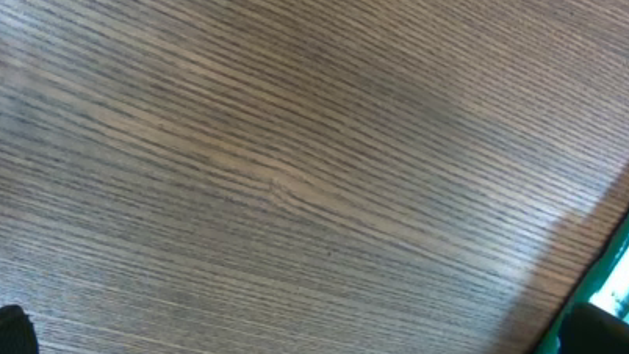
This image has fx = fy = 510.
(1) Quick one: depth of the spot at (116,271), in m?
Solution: 0.168
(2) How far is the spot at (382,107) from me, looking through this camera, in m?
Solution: 0.178
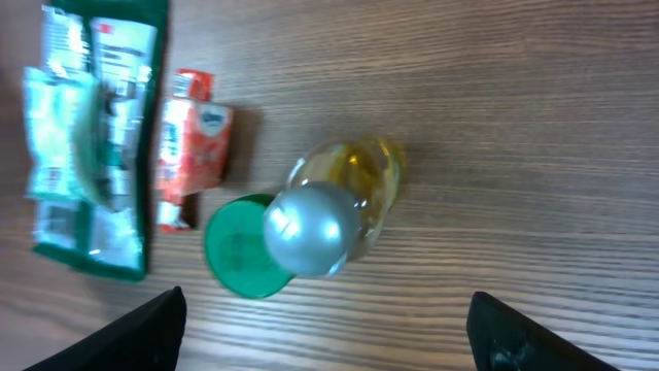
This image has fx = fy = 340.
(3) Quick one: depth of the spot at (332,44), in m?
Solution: 0.259
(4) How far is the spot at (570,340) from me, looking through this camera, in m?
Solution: 0.241
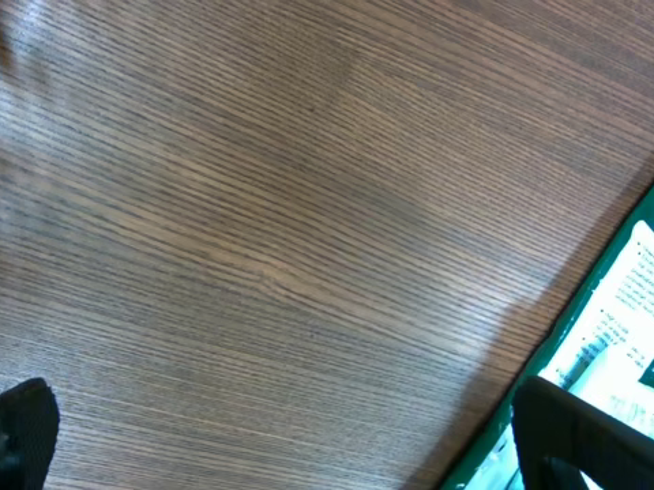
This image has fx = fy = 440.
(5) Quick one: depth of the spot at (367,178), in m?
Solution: 0.180
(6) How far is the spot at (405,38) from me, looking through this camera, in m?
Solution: 0.177
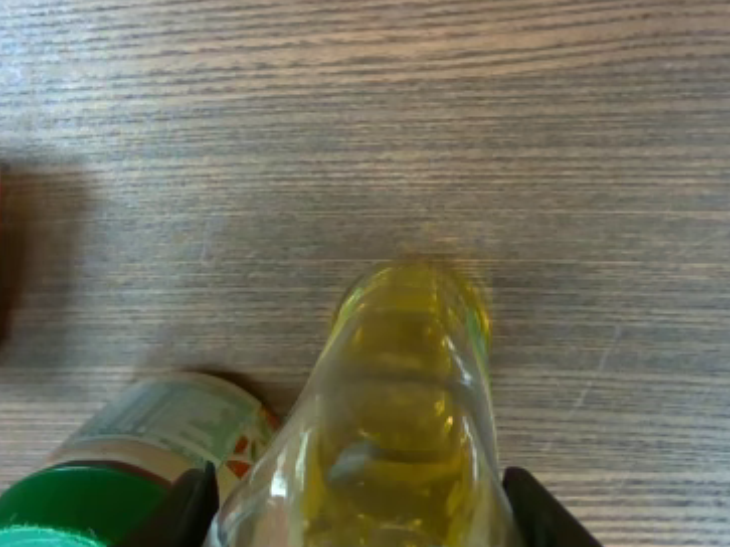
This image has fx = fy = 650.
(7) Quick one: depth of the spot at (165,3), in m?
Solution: 0.180
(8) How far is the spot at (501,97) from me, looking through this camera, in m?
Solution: 0.176
